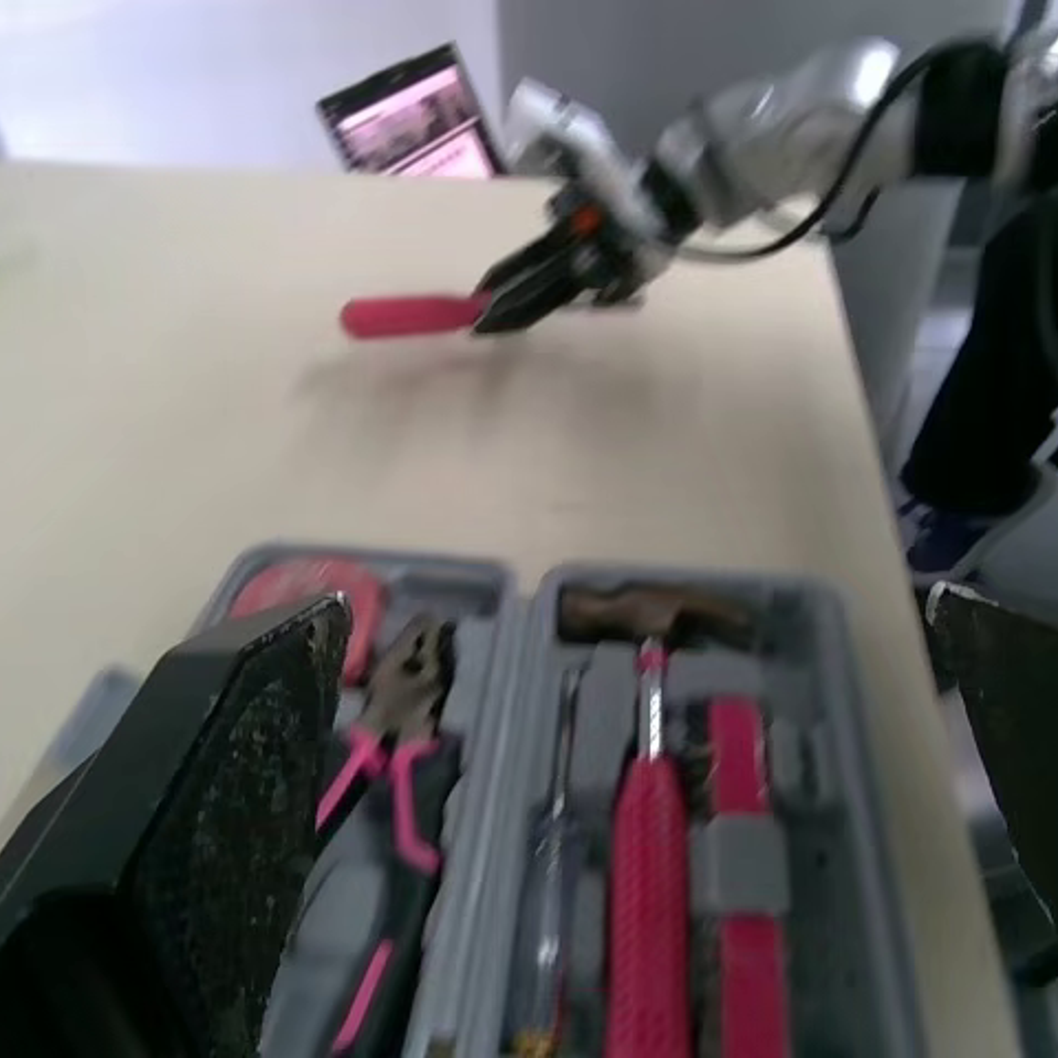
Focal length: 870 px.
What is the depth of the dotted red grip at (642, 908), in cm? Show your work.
Actual size ≈ 2.1 cm
Endpoints: (611, 908), (686, 908)
Size in the image = 686 - 611 = 75 px
Depth = focal length · actual size / size in the image = 870 · 2.1 / 75 = 24.4 cm
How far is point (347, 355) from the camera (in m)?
0.515
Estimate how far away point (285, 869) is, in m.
0.079
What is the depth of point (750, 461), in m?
0.432
